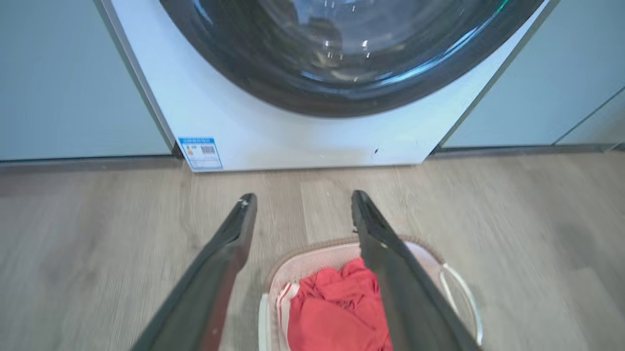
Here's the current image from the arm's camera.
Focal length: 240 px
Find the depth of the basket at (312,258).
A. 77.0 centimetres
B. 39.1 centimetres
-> B.
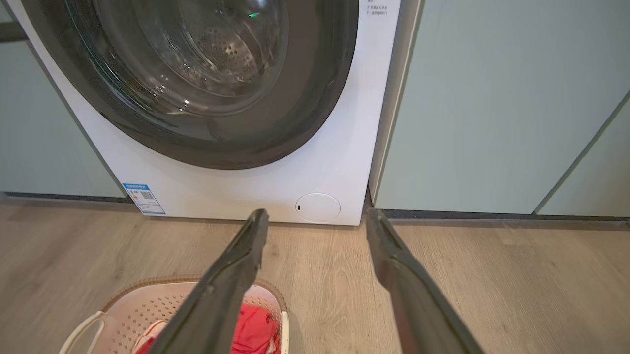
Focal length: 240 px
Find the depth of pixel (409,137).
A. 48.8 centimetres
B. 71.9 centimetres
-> A.
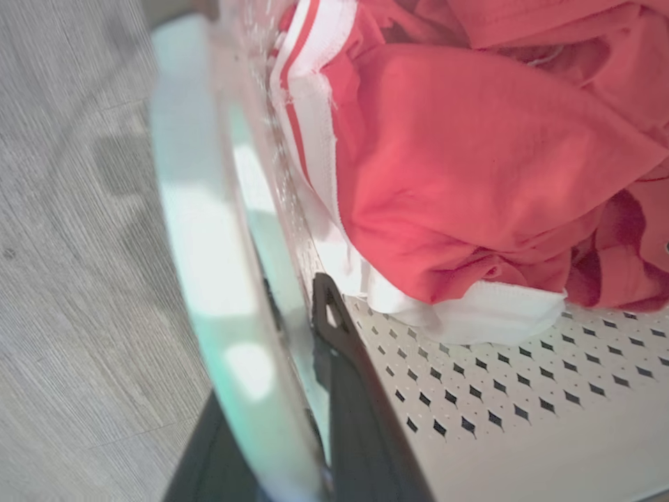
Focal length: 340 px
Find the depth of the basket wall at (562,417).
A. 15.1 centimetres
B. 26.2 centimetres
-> A.
